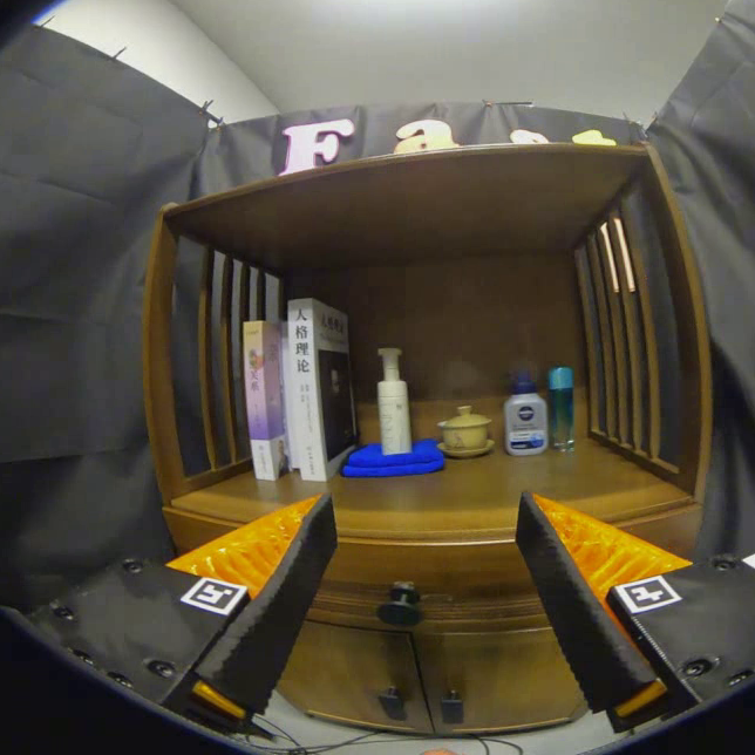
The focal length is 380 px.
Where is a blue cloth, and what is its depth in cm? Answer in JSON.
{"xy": [410, 463], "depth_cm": 48.7}
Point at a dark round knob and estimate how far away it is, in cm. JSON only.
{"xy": [401, 610], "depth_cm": 25.8}
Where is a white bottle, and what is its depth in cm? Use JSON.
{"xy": [390, 389], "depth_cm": 55.3}
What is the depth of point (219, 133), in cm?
116.6
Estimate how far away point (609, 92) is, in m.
1.74
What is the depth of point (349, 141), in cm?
134.8
